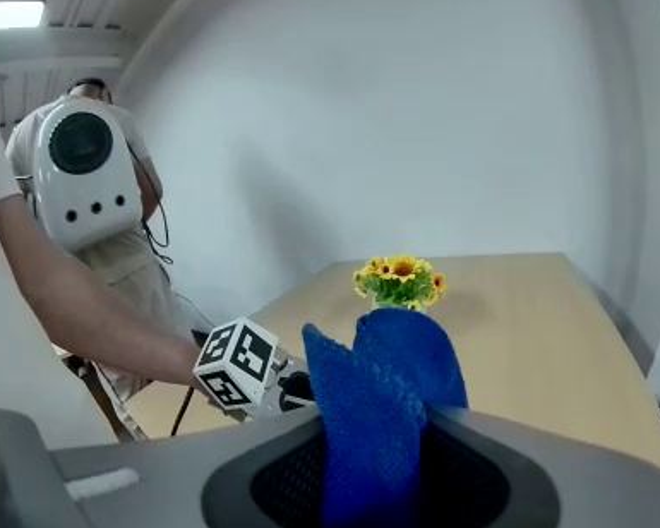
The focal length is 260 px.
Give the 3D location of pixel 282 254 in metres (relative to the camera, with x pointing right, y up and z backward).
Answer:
(-0.259, 0.051, -1.420)

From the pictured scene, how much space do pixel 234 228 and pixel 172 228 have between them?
79.8cm

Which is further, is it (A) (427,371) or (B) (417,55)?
(B) (417,55)

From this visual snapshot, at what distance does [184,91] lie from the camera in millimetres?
1460

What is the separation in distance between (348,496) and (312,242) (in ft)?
4.023

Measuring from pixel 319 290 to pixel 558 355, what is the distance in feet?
2.427

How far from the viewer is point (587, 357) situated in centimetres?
28.1

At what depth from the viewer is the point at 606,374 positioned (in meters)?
0.233

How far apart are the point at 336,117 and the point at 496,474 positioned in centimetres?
116.0

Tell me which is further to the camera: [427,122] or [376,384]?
[427,122]

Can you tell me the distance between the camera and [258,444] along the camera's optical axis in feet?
0.218

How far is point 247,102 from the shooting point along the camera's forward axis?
47.97 inches

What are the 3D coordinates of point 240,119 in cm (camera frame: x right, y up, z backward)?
(-48.4, 74.2, -127.3)

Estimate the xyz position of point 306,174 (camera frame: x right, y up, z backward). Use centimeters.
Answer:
(-11.6, 40.6, -116.8)

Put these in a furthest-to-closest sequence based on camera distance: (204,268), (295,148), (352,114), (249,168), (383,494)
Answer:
(204,268) → (249,168) → (295,148) → (352,114) → (383,494)

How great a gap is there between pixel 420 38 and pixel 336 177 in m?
0.630

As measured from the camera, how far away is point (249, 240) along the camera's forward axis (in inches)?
59.96

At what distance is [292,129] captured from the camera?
3.713 feet

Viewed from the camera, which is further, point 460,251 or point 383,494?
point 460,251

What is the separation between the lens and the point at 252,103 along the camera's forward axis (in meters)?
1.204

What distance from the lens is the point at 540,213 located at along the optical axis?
692 mm

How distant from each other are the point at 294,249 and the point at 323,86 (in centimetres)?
77.1

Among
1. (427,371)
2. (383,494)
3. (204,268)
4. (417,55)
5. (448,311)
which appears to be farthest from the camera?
(204,268)
